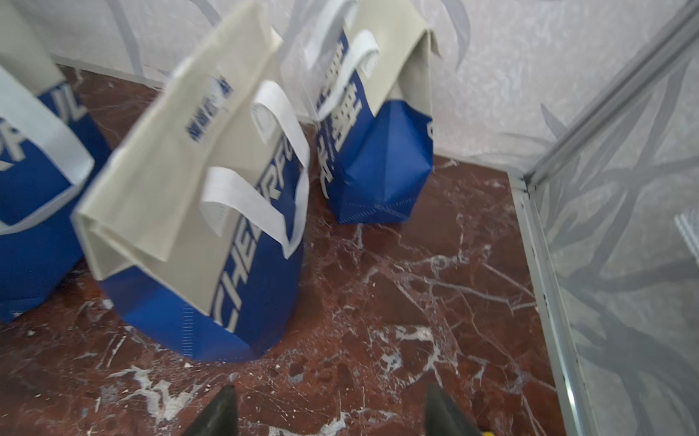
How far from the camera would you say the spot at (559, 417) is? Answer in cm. 37 cm
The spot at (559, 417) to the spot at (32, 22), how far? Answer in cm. 100 cm
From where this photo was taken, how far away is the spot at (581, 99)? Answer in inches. 21 in
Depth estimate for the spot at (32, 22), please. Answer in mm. 493 mm
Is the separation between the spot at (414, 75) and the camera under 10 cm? no
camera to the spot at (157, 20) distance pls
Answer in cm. 48 cm
